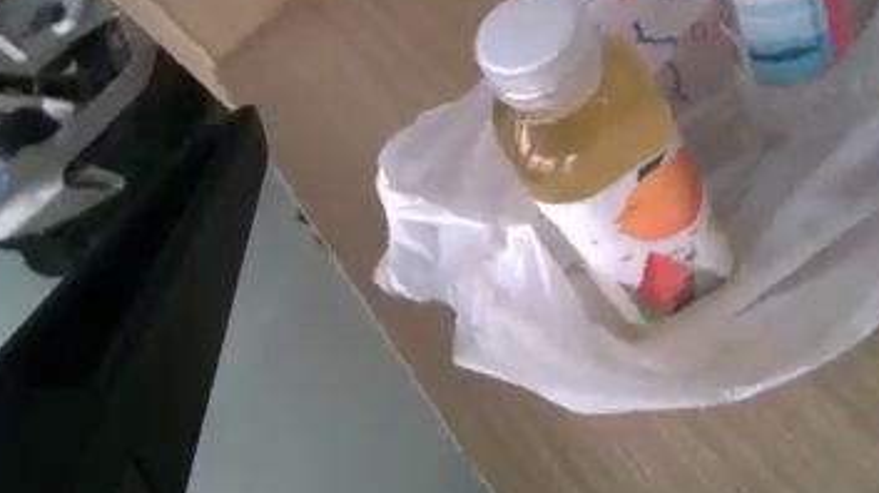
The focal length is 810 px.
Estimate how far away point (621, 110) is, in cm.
28.6
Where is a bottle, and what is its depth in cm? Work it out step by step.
Location: (586, 133)
Edge pixels: (531, 195), (667, 108)
Size in pixels = √((667 − 531)² + (195 − 108)²) = 161 px
Actual size ≈ 5.9 cm
Distance = focal length × actual size ÷ size in pixels = 810 × 5.9 ÷ 161 = 29.7 cm
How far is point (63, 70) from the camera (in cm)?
188.5
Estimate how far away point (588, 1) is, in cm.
36.6
